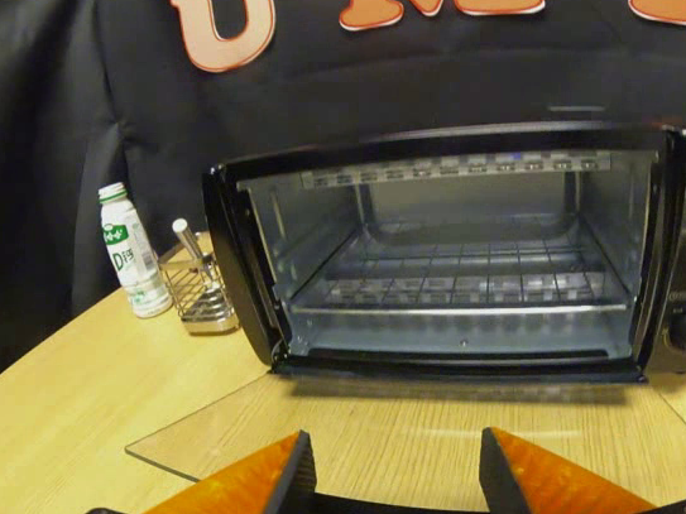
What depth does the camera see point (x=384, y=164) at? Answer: 0.208 m.
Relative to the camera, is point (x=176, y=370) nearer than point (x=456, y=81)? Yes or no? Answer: Yes
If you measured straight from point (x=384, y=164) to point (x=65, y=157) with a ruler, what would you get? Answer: Straight line: 0.919 m.
